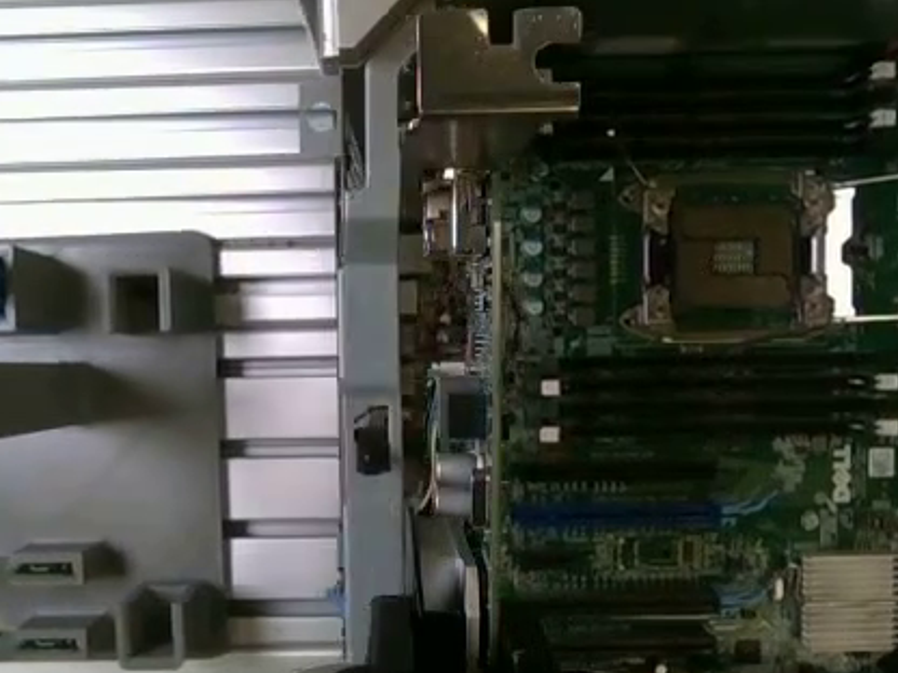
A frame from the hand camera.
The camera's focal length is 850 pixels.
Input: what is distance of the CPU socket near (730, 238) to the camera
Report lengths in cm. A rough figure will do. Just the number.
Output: 38
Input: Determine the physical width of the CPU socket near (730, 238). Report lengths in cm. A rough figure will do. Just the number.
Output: 8
